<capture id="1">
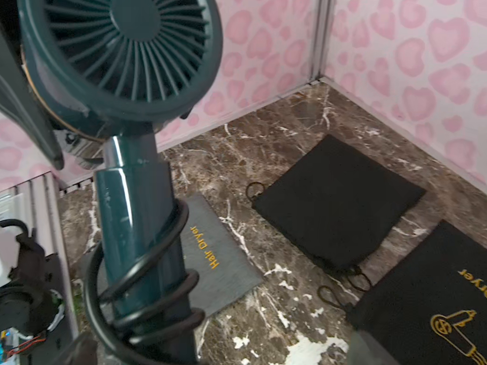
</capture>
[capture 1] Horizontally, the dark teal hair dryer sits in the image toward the left.
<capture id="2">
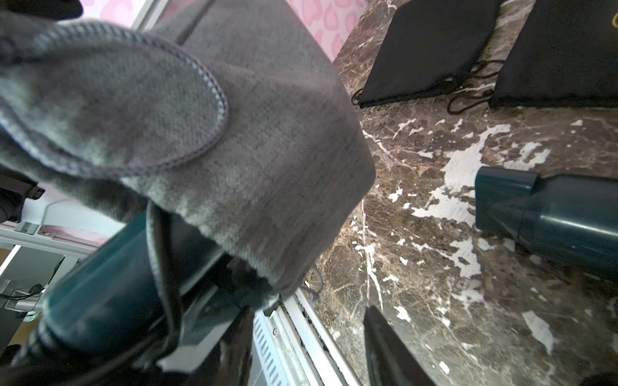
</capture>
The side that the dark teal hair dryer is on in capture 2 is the right.
